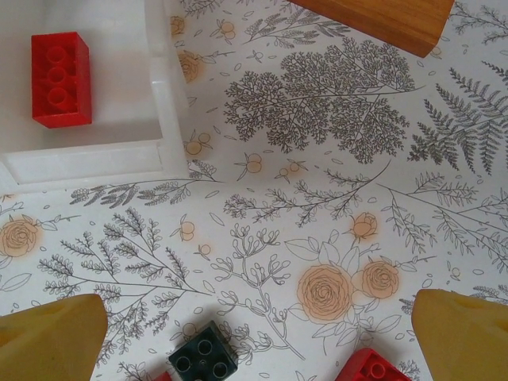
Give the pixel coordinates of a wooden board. 373,20
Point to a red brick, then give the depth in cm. 373,367, 19.3 centimetres
